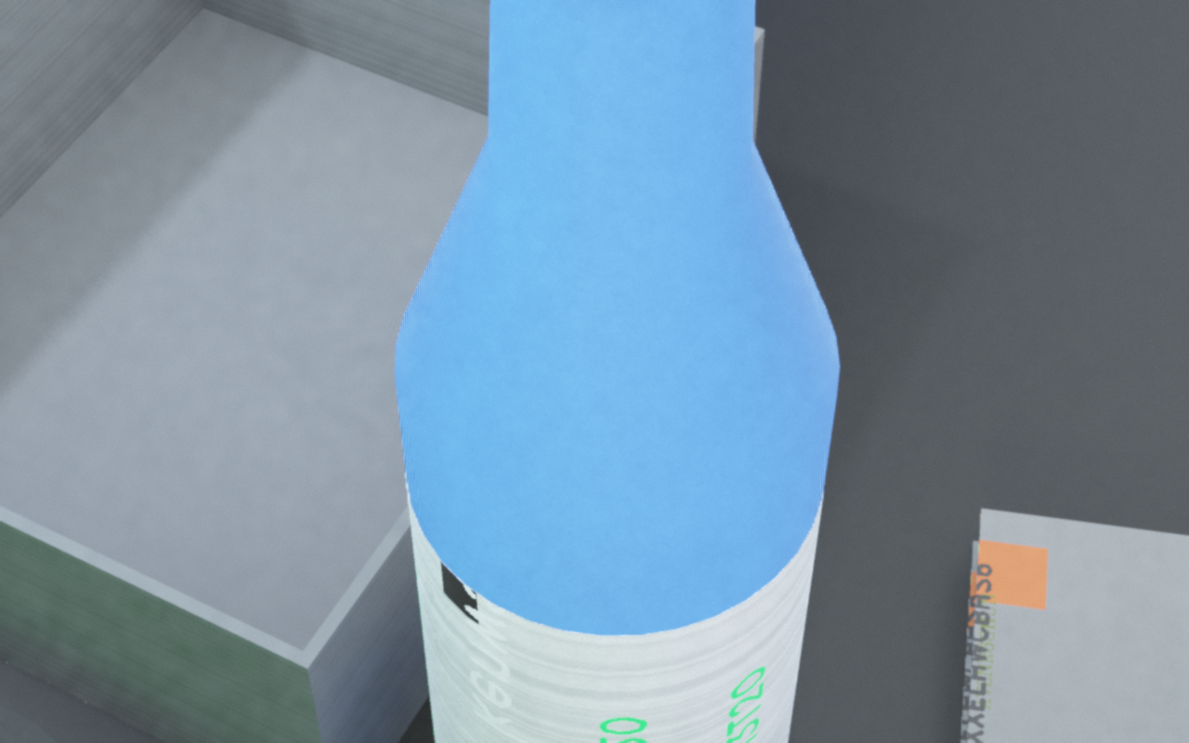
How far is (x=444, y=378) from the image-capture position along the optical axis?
0.27 meters

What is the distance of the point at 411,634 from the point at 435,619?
8.0 centimetres

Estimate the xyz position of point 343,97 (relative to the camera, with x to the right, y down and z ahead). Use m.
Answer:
(-0.060, -0.066, 0.515)

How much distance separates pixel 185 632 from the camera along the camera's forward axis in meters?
0.37

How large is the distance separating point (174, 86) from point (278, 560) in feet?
0.47

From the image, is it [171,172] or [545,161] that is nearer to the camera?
[545,161]

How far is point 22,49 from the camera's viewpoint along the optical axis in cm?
47.4

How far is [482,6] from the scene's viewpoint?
0.48 metres

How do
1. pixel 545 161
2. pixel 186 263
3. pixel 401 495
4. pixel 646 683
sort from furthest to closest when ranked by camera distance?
pixel 186 263 → pixel 401 495 → pixel 646 683 → pixel 545 161

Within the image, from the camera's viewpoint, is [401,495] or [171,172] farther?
[171,172]

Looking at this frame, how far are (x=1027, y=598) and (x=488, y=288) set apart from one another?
190mm

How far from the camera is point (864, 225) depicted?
19.43 inches

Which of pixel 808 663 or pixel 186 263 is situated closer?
pixel 808 663

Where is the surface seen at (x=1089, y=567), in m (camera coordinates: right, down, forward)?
(0.097, 0.038, 0.419)

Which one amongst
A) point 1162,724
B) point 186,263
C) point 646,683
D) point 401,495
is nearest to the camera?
point 646,683

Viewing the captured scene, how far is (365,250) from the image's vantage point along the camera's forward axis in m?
0.48

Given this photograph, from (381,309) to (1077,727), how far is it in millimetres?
175

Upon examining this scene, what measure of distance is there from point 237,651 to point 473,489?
10.3 centimetres

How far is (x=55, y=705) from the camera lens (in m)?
0.41

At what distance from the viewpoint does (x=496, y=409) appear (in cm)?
26.7

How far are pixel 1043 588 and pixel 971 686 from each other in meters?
0.03

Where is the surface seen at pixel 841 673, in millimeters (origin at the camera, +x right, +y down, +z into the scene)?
(48, 59, 418)

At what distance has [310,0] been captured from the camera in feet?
1.68
